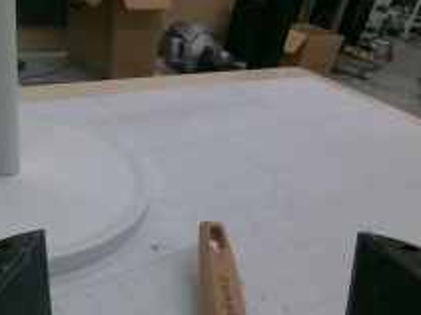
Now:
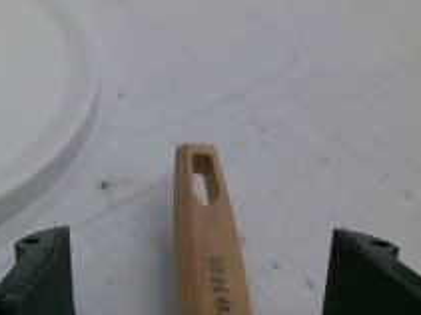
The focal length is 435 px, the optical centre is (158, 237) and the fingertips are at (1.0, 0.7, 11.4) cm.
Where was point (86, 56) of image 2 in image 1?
[143, 177]
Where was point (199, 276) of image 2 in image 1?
[214, 289]
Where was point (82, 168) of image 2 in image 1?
[141, 238]
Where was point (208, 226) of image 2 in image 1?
[219, 261]
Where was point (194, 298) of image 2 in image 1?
[211, 299]
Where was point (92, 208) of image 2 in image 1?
[147, 258]
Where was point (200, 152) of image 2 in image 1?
[214, 225]
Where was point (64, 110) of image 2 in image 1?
[131, 205]
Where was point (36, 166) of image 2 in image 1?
[116, 232]
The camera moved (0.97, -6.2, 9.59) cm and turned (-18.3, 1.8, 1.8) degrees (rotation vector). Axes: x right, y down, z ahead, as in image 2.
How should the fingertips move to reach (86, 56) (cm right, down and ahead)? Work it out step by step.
Match in image 1: (143, 177)
Lens distortion: small
With the camera's turn undone = (143, 177) rotated by (18.3, -1.8, -1.8) degrees = (122, 24)
Parallax in x = 122 − 86 = 36 px
Pixels from centre = 122 − 158 = -36 px
Depth = (focal length × move right − pixels from centre × move ahead) ÷ parallax = (435 × 0.97 − (-36) × 9.59) ÷ 36 = (421.95 − (-345.24)) ÷ 36 = 767.19 ÷ 36 = 21.3 cm
Right of the camera = (x − centre x) × depth ÷ focal length = (86 − 158) × 21.3 ÷ 435 = -3.5 cm
Down from the camera = (y − centre y) × depth ÷ focal length = (56 − 237) × 21.3 ÷ 435 = -8.9 cm
Offset = (right, down, depth) − fingertips = (-3.5, -8.9, 21.3) − (1.0, 0.7, 11.4) = (-4.5, -9.6, 9.9) cm
Between the fingers? no
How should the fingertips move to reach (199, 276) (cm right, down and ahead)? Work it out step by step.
Match in image 1: (214, 289)
Lens distortion: small
With the camera's turn undone = (214, 289) rotated by (18.3, -1.8, -1.8) degrees = (200, 147)
Parallax in y = 147 − 276 = -129 px
Pixels from centre = 147 − 237 = -90 px
Depth = (focal length × move down − pixels from centre × move ahead) ÷ parallax = (435 × (-6.2) − (-90) × 9.59) ÷ (-129) = (-2697 − (-863.1)) ÷ (-129) = -1833.9 ÷ (-129) = 14.2 cm
Right of the camera = (x − centre x) × depth ÷ focal length = (199 − 158) × 14.2 ÷ 435 = 1.3 cm
Down from the camera = (y − centre y) × depth ÷ focal length = (276 − 237) × 14.2 ÷ 435 = 1.3 cm
Offset = (right, down, depth) − fingertips = (1.3, 1.3, 14.2) − (1.0, 0.7, 11.4) = (0.3, 0.6, 2.8) cm
Between the fingers? no
